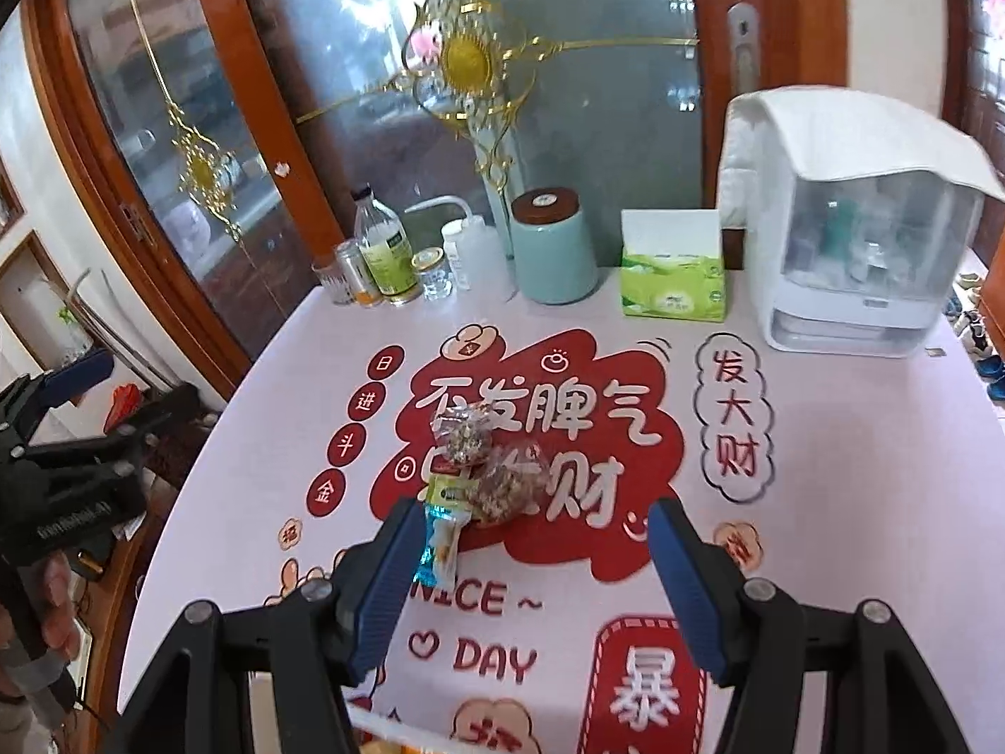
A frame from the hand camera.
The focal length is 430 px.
Would the teal canister near 556,266 go between two walls 7 cm apart? (yes/no) no
So how far away from us is the teal canister near 556,266 in this picture? Measure in centimetres. 52.5
How distant is the teal canister near 556,266 from the bottle near 387,253? Measure in centimetres. 24.9
